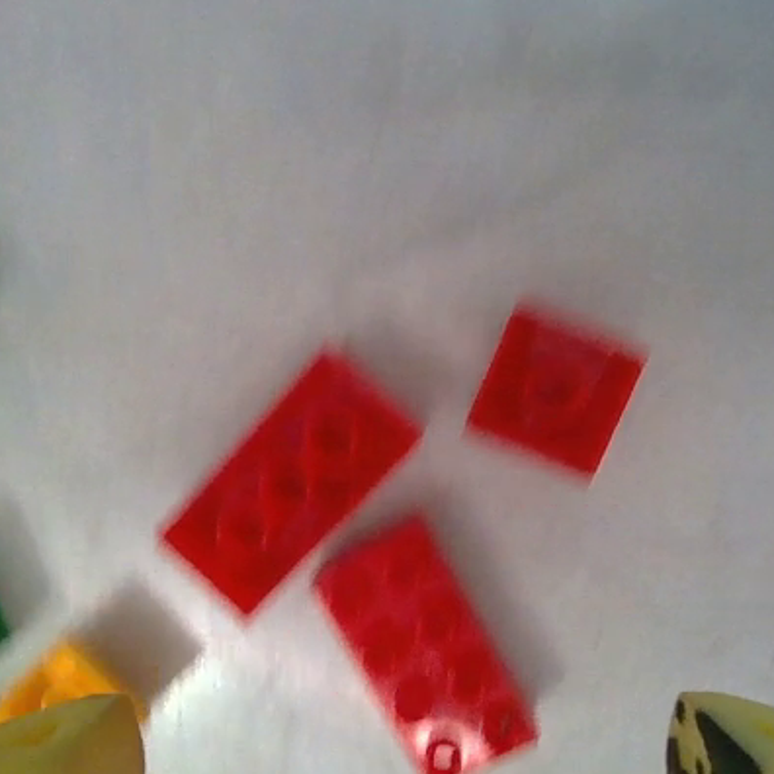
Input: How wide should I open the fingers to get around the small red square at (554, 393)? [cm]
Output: 3.2 cm.
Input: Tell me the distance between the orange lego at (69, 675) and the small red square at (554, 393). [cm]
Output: 14.3 cm.
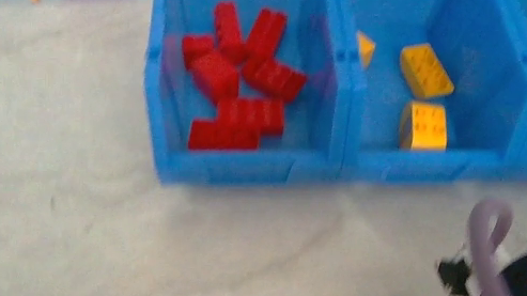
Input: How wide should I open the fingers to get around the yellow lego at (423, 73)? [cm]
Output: 3.9 cm.
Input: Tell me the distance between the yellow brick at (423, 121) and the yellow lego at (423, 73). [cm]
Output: 8.1 cm.
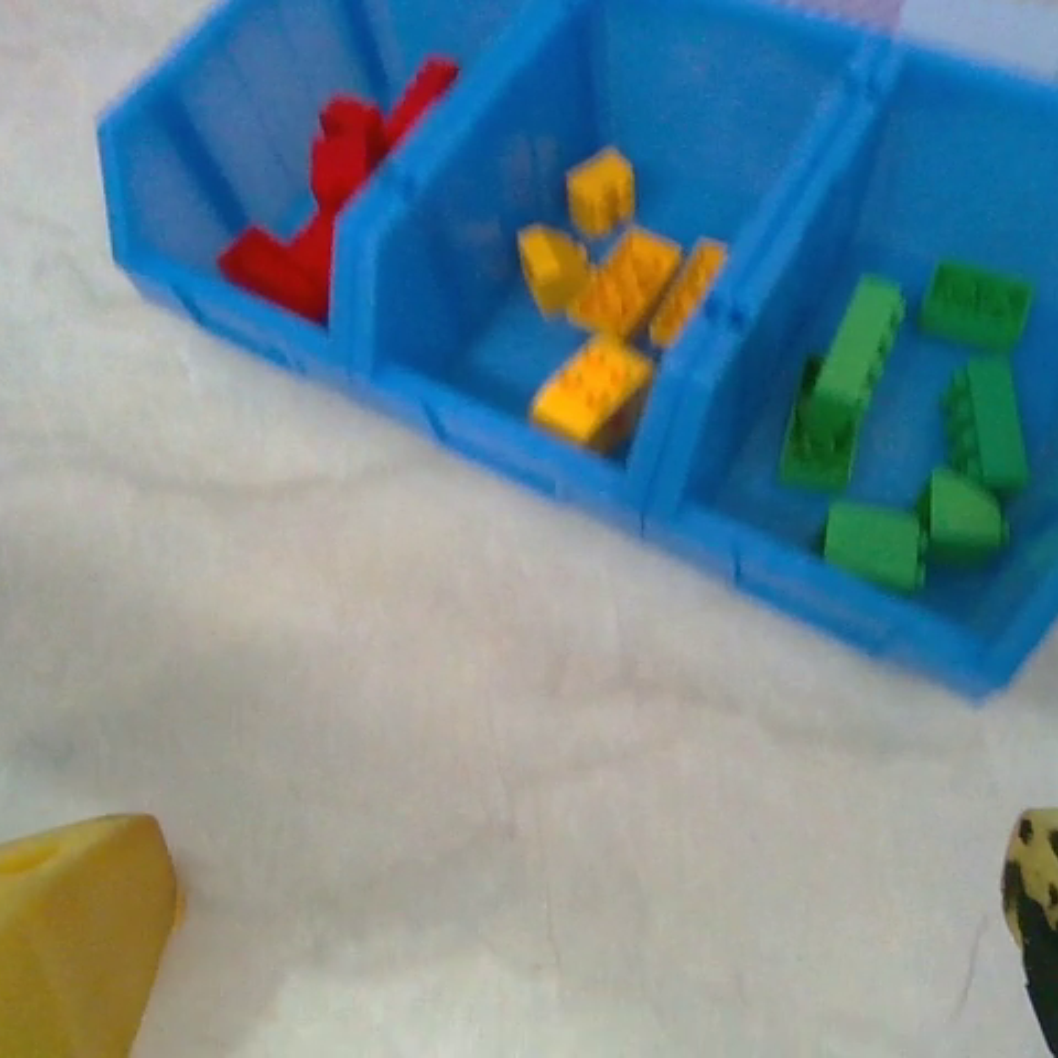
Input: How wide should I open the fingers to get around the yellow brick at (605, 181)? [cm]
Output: 3.5 cm.
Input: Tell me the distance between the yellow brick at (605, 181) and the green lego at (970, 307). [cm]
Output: 19.9 cm.
